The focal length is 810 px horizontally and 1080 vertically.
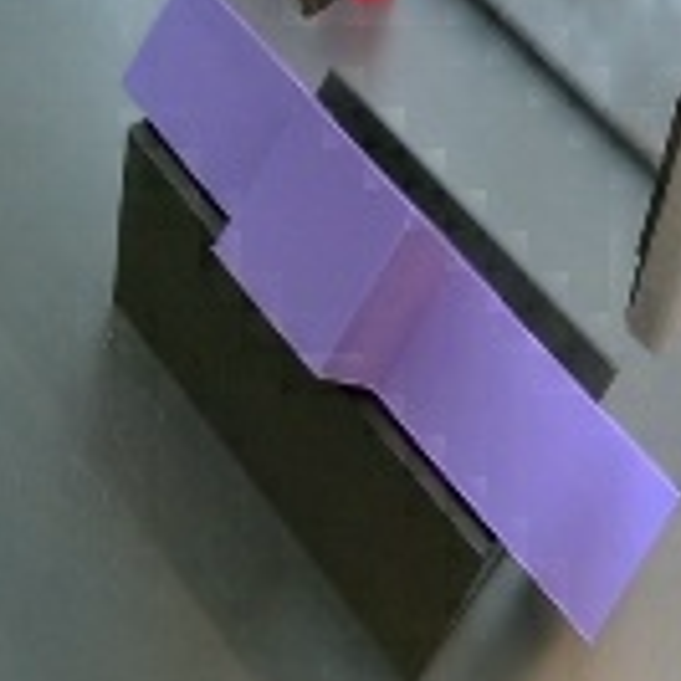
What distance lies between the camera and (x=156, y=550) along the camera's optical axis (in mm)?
209

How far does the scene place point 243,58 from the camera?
20.3cm

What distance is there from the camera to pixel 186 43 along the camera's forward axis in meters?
0.21

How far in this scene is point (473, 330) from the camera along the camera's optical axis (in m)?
0.18

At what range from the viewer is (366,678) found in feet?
0.68

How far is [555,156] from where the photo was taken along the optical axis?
351 mm

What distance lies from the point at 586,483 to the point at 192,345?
4.34 inches

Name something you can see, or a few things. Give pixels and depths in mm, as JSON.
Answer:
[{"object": "black fixture", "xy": [279, 386], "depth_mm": 203}]

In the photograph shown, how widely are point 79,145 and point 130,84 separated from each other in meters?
0.07

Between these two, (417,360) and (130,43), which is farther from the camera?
(130,43)

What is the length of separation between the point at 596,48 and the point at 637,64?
0.068ft

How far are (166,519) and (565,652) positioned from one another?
0.370ft

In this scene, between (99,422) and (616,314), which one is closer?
(99,422)

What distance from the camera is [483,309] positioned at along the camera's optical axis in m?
0.18

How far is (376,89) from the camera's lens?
0.34 m

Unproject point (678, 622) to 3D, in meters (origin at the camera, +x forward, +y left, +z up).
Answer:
(0.239, -0.104, -0.065)

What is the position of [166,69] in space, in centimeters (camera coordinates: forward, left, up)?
(21.0, 4.5, 5.3)

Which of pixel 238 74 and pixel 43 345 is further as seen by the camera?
pixel 43 345
